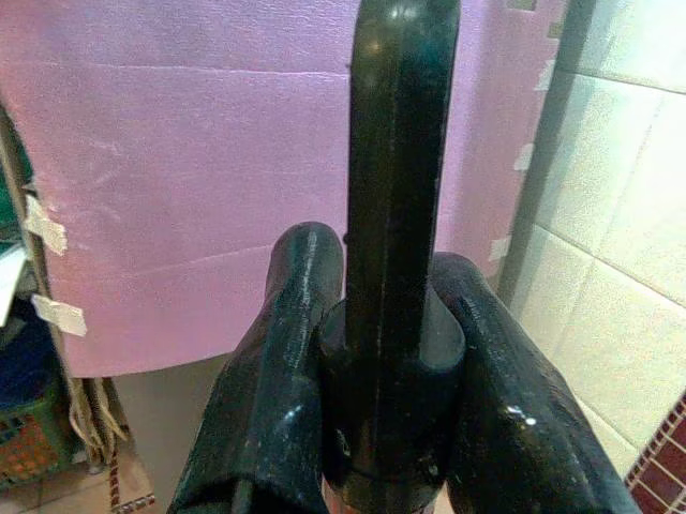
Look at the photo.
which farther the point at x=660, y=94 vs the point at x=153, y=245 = point at x=660, y=94
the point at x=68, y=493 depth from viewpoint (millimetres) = 800
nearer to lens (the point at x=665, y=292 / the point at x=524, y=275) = point at x=665, y=292
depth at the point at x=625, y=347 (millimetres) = 600
